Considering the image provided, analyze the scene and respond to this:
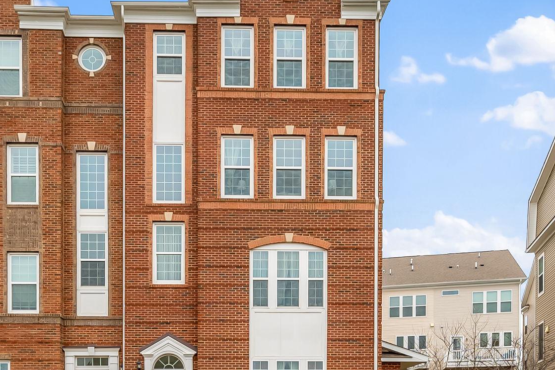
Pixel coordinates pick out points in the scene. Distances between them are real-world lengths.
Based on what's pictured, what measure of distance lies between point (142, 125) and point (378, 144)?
6909 mm

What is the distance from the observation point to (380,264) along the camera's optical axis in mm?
25944

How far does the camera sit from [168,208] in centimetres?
2561

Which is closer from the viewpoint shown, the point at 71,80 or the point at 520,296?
the point at 71,80

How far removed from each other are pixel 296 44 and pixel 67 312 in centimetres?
1043

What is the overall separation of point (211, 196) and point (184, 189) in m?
1.00

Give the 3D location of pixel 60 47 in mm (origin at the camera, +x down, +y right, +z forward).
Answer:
(-4075, -6434, 25691)

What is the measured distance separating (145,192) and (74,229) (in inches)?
97.9

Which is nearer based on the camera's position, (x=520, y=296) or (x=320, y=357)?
(x=320, y=357)

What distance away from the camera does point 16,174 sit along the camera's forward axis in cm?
2532

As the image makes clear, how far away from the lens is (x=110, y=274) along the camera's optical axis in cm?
2573

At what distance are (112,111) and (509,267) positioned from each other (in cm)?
3420

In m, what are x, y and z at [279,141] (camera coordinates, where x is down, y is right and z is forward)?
(-1.28, 0.04, 25.89)

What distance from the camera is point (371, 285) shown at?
25591 millimetres

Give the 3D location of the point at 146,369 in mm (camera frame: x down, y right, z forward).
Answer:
(5299, -3764, 24787)

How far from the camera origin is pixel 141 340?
25.1 metres

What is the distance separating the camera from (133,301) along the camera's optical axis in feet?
82.5

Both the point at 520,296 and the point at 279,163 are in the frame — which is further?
the point at 520,296

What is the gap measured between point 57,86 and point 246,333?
9145mm

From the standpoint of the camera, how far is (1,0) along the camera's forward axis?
25640mm

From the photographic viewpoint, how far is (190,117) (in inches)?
1024
